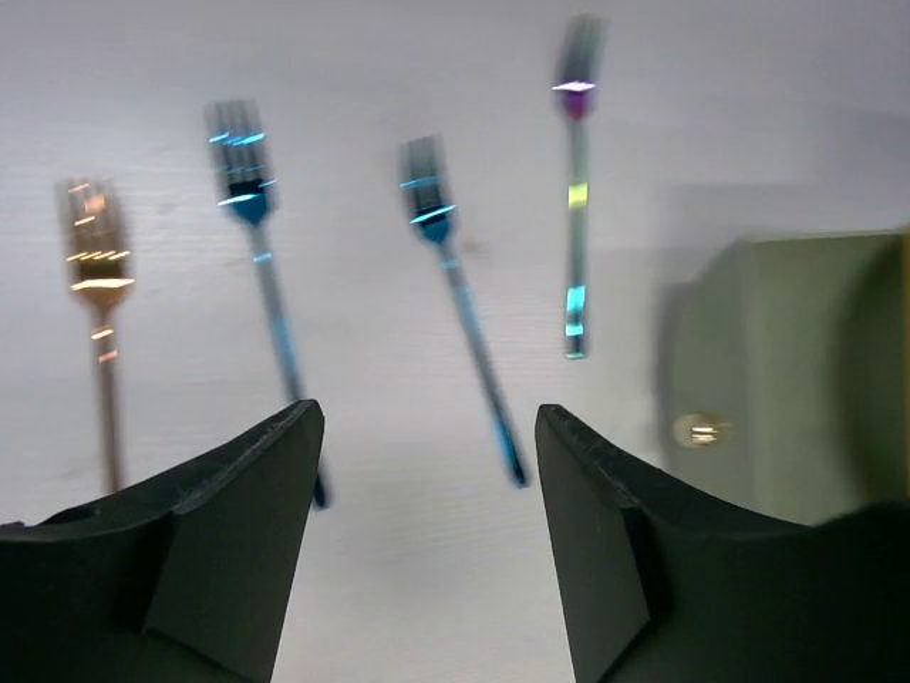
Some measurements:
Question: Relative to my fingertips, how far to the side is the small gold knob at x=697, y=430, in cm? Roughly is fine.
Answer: 16 cm to the right

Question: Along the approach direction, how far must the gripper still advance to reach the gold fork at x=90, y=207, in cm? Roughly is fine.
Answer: 14 cm

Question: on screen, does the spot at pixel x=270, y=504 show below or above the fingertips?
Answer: below

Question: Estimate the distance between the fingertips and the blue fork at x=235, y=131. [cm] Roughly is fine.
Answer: 21 cm

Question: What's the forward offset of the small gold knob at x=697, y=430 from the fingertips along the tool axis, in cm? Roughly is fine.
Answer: 9 cm

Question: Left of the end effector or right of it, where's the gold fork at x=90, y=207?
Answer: left

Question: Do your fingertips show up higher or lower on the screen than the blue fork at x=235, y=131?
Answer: lower

